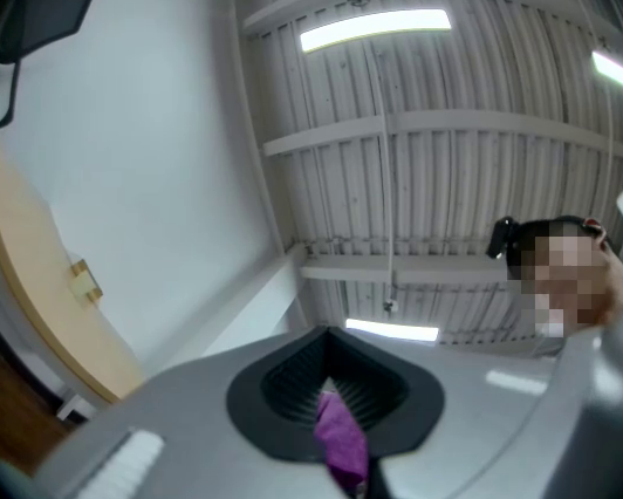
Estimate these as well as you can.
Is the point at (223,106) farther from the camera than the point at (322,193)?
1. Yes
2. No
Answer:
2
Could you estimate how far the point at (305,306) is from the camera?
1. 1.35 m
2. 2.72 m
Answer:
2
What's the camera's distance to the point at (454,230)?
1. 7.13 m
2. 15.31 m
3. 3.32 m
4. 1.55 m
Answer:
4
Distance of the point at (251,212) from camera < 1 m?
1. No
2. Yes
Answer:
1
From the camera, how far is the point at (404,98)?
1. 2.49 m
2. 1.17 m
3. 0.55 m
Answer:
2
